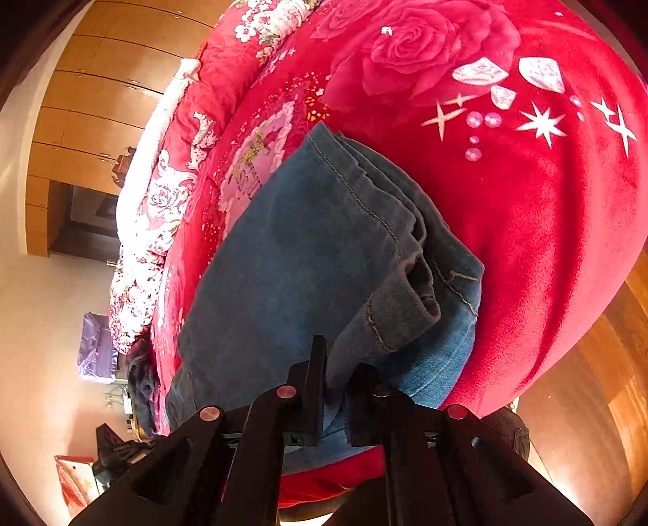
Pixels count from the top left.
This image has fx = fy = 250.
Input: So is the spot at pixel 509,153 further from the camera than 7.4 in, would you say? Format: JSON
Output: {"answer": false}
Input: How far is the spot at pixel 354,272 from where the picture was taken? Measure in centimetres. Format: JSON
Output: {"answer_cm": 14.0}
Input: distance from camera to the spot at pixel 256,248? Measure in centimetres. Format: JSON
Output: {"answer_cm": 19.9}
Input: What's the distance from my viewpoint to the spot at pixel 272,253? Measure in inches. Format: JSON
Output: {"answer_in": 7.4}
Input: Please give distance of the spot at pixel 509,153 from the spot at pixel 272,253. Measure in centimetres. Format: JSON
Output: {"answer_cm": 17.3}
